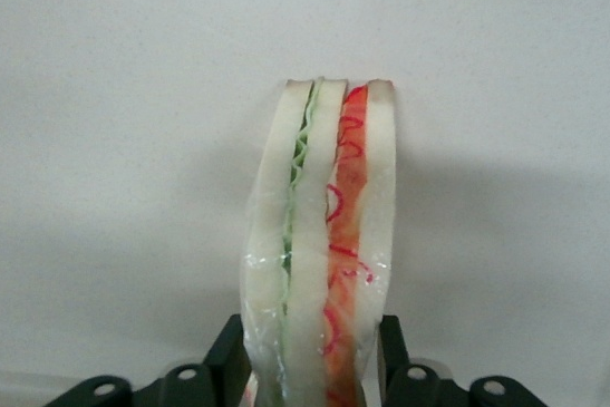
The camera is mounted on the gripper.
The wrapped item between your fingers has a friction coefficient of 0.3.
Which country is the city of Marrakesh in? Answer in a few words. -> It is in Morocco.
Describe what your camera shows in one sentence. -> A sandwich in clear wrapping, with white bread and green and red-orange layers, sits between two black gripper fingers against a plain pale surface.
Is it an upward or downward move in the gripper's image to point at the spot located at (123, 90)? Return JSON. -> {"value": "up"}
I need to know whether the sandwich located at (323, 258) is less than 5.5cm from the hand's fingertips. Return JSON. -> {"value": true}
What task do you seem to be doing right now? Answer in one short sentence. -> I seem to be picking up or holding a wrapped sandwich with the gripper.
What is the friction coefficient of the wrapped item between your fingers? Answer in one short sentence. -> Its friction coefficient is 0.3.
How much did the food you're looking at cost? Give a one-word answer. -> Unknown
